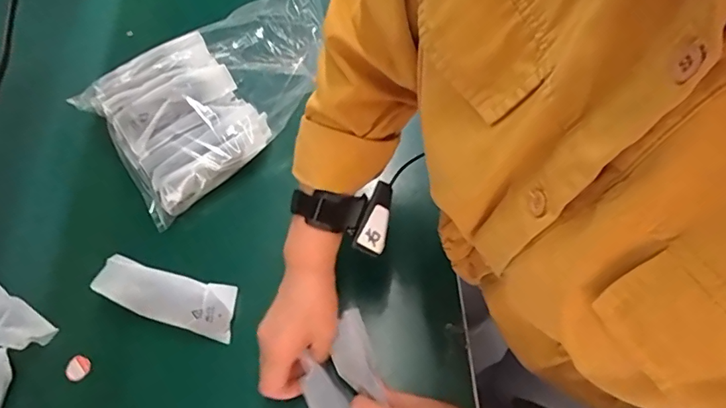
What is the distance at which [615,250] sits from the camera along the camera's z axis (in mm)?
210

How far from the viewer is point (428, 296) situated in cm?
53.9

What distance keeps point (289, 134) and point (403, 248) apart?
211mm

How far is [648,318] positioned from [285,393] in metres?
0.349

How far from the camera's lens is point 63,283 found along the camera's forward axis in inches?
23.65

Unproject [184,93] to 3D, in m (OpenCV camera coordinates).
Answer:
(-0.223, -0.138, 0.615)

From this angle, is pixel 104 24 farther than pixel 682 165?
Yes

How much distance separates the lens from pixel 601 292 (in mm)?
219

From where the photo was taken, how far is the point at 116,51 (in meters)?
1.096

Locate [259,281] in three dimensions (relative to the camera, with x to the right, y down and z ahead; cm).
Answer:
(-14.4, 10.7, 68.3)

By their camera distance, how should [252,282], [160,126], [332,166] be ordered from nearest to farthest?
[332,166] → [160,126] → [252,282]

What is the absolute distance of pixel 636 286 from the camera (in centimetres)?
20.7

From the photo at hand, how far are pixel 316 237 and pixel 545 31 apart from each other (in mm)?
284

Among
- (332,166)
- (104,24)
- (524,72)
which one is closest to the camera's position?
(524,72)

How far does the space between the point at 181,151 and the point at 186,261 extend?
145 millimetres

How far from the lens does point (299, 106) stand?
24.36 inches

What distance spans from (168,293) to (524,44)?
1.488ft

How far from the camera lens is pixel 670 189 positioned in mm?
184

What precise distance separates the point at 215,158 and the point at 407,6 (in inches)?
13.68

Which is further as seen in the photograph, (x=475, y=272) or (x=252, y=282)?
(x=252, y=282)

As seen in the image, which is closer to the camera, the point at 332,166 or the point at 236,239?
the point at 332,166

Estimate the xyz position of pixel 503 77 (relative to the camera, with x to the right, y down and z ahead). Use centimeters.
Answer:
(7.0, -6.3, 24.8)

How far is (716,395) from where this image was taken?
198 millimetres
